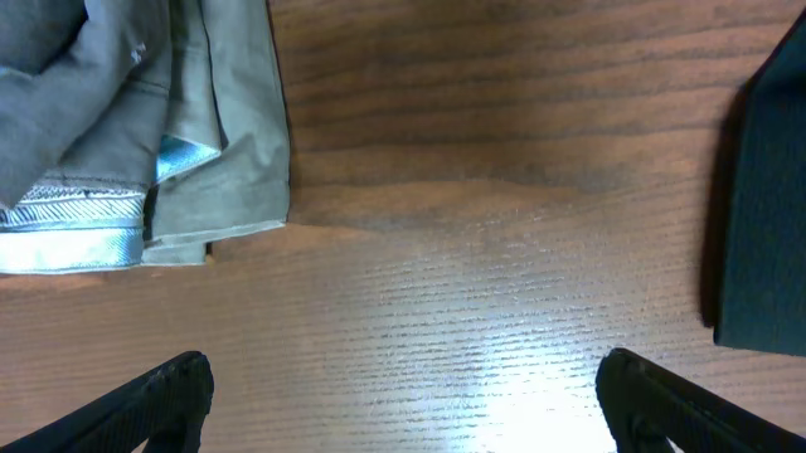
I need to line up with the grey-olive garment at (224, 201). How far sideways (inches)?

2.9 in to the left.

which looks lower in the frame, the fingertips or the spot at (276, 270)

The fingertips.

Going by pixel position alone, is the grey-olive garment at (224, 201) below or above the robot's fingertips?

Above.

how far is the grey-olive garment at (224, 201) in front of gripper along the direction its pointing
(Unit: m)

~0.082 m.

